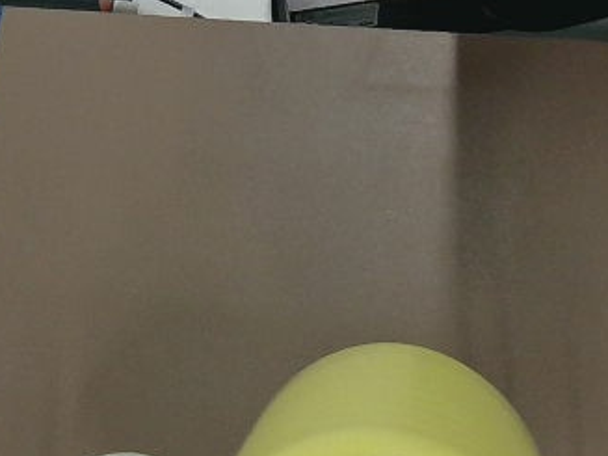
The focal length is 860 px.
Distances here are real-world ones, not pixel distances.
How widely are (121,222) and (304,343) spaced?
0.11m

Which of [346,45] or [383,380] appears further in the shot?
[346,45]

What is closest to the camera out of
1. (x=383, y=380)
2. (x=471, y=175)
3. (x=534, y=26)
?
(x=383, y=380)

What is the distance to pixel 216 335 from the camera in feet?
1.34

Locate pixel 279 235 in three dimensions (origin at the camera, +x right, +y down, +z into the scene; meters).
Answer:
(-0.012, 0.003, 0.420)

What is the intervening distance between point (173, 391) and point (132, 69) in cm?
16.6

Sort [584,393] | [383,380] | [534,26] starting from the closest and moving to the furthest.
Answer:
1. [383,380]
2. [584,393]
3. [534,26]

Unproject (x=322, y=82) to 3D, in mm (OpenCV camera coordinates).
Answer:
(10, -75, 438)

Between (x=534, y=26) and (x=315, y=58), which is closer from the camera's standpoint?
(x=315, y=58)

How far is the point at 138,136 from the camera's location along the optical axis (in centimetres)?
43.7

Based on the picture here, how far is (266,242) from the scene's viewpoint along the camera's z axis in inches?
16.51

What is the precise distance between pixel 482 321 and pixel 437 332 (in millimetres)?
21

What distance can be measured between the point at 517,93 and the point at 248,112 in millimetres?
137

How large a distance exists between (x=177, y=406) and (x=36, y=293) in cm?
8.9

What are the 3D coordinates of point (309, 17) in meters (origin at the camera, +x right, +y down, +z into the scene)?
(0.003, -0.123, 0.496)

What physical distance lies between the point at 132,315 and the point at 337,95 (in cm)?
14.9

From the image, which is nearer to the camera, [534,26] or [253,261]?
[253,261]

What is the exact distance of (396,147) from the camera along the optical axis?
1.403ft

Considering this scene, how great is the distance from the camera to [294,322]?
1.342 ft

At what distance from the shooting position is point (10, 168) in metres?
0.44

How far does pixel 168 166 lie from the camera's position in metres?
0.43

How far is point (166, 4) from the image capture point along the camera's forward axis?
569mm

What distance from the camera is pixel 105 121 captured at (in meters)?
0.44
